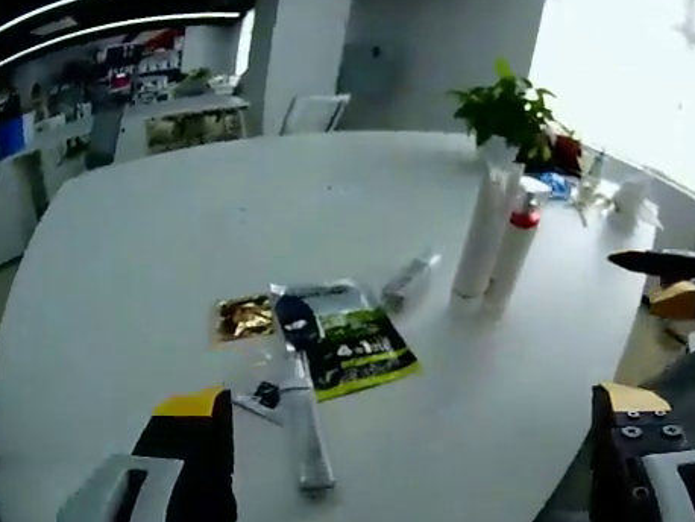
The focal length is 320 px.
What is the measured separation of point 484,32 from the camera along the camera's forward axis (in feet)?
6.277

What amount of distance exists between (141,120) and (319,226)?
80.40 inches

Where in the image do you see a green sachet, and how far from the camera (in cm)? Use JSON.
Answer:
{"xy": [358, 349], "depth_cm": 30.7}

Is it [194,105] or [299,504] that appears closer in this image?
[299,504]

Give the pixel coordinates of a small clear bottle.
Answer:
(411, 279)

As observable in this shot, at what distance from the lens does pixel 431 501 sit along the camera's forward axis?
180mm

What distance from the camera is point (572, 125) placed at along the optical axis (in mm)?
1698

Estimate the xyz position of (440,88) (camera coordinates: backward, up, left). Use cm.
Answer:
(-239.7, 148.7, -75.4)

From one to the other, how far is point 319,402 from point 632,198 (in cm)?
97.6

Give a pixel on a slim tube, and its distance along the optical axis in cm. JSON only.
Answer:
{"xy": [311, 440], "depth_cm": 19.8}

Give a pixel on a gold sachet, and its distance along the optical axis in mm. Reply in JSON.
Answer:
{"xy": [246, 319], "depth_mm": 334}

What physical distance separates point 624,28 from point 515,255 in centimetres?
236.3

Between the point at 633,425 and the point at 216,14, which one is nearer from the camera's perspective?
the point at 633,425

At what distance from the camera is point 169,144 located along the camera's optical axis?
11.452 feet

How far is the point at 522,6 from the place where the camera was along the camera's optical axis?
1.592m

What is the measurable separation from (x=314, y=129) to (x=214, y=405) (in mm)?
1439

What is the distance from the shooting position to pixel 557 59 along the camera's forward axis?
159.1cm

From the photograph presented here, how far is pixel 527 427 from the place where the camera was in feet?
0.748

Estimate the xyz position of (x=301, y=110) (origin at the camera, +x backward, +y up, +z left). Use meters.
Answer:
(-1.133, 0.572, 0.195)

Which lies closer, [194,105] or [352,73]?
[194,105]

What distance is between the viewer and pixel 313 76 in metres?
2.517
